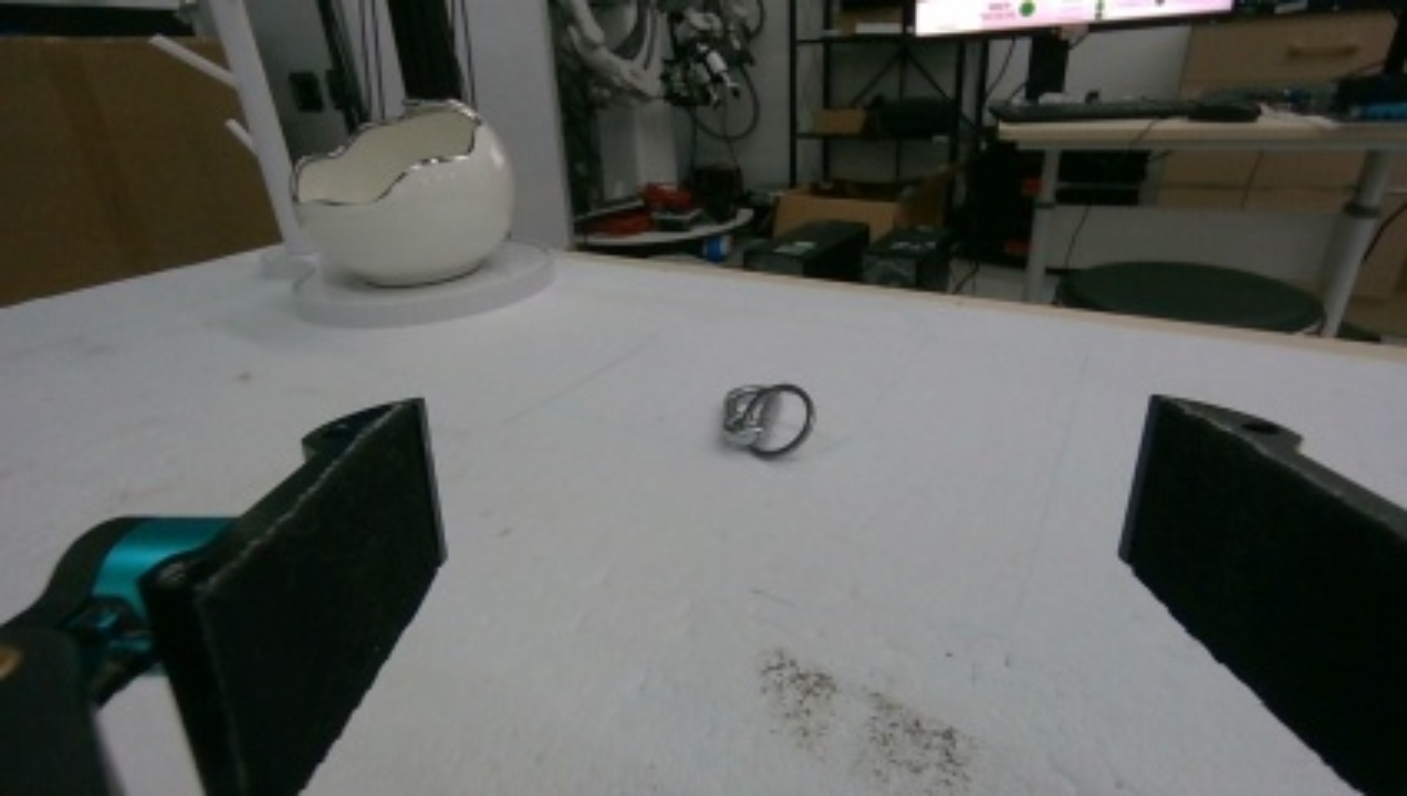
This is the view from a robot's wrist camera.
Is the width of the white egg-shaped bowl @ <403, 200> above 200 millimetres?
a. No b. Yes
a. No
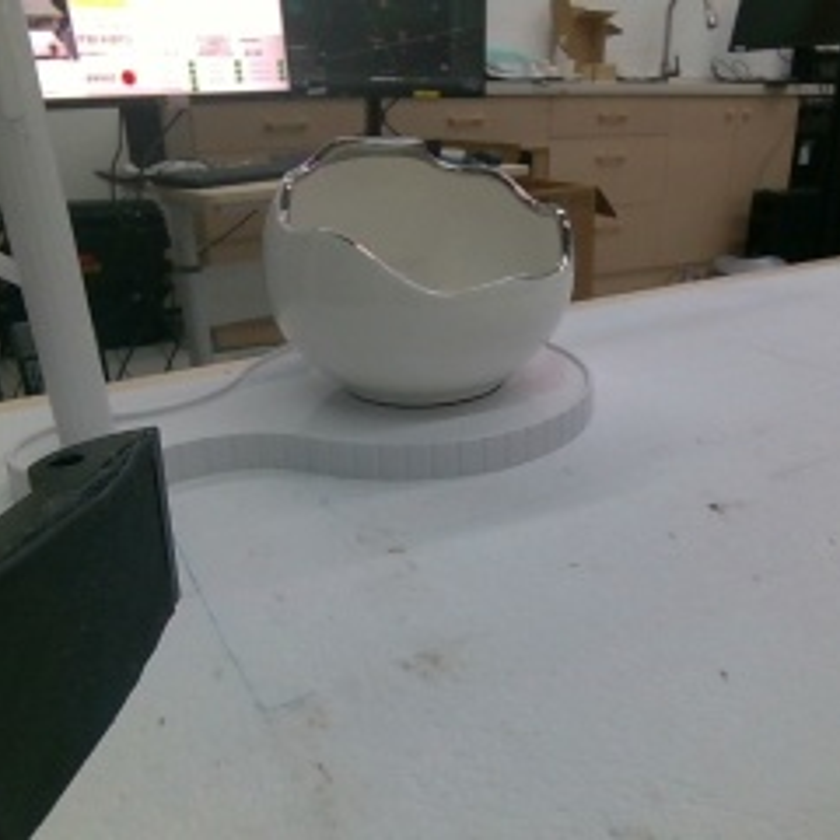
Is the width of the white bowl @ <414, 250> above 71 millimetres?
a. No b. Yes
b. Yes
